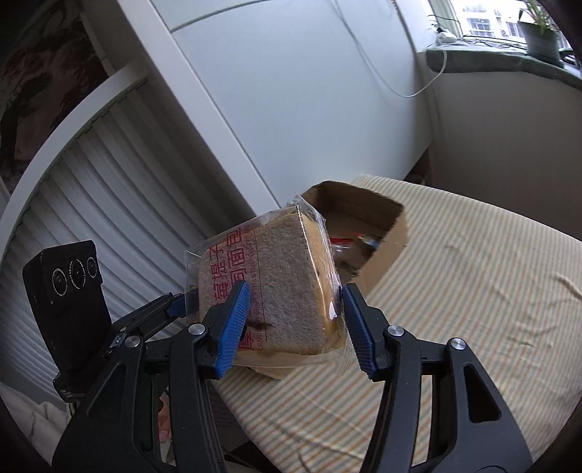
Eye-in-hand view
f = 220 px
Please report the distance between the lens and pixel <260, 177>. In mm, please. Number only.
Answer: 320
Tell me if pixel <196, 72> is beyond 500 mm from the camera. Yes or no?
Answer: no
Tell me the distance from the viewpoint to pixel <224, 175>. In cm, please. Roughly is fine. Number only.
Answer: 29
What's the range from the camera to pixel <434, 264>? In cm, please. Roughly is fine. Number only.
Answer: 24
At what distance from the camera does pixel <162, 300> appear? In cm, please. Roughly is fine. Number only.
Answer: 17
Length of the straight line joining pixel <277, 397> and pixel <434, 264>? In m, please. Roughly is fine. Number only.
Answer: 0.25
